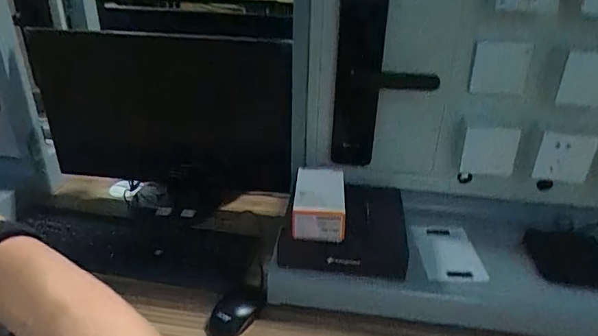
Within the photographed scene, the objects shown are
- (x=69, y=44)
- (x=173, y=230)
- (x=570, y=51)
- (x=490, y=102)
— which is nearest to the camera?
(x=570, y=51)

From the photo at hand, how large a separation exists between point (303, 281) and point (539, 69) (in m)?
0.499

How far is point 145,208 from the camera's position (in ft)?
3.046

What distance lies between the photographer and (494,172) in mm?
810

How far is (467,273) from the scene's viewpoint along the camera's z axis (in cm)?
71.1

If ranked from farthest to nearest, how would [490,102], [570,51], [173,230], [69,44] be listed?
1. [69,44]
2. [173,230]
3. [490,102]
4. [570,51]

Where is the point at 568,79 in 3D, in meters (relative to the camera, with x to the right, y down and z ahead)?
(0.410, -0.135, 0.688)

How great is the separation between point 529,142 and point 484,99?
0.103 metres

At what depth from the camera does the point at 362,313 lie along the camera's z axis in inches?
27.79

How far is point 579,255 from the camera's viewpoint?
2.684ft

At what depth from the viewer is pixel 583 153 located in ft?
2.408

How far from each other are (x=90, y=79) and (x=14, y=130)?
9.48 inches

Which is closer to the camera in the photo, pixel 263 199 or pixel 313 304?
pixel 313 304

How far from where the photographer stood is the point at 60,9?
102.9cm

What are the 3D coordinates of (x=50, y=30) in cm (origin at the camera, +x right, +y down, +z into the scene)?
(-59.0, -32.6, 107.3)

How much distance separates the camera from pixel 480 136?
0.779 m

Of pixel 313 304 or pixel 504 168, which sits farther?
pixel 504 168

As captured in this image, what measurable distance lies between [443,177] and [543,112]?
0.662 feet

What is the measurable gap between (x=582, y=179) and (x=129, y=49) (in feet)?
2.933

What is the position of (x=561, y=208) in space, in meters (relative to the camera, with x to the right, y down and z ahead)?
(0.475, 0.073, 0.820)

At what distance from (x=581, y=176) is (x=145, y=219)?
811mm

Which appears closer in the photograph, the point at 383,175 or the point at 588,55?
the point at 588,55

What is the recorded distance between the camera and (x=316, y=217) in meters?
0.677
